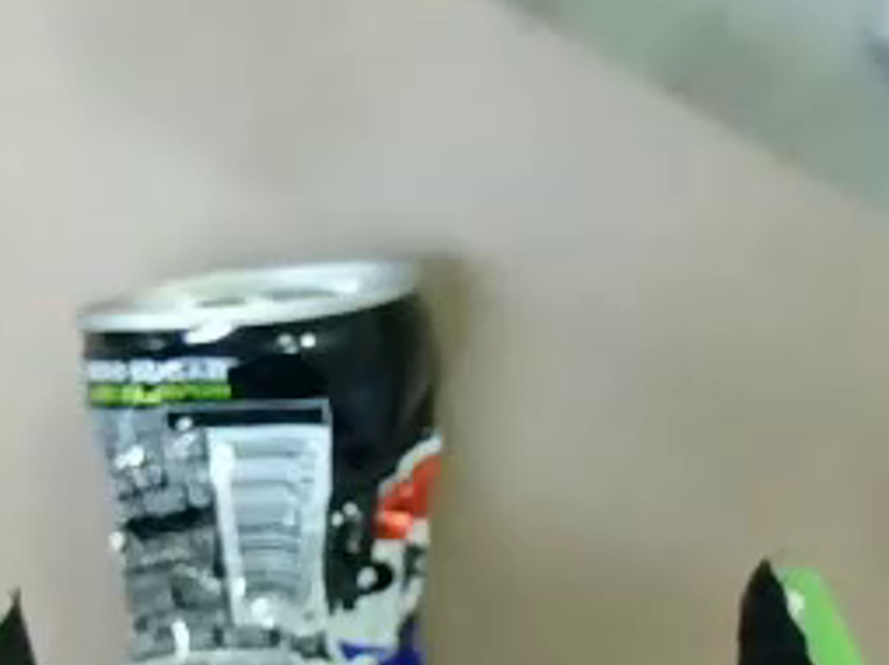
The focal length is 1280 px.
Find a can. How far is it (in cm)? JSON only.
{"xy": [260, 400], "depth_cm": 16.4}
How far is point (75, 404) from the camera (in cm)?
22.0
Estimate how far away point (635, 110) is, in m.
0.197
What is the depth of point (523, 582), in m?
0.208
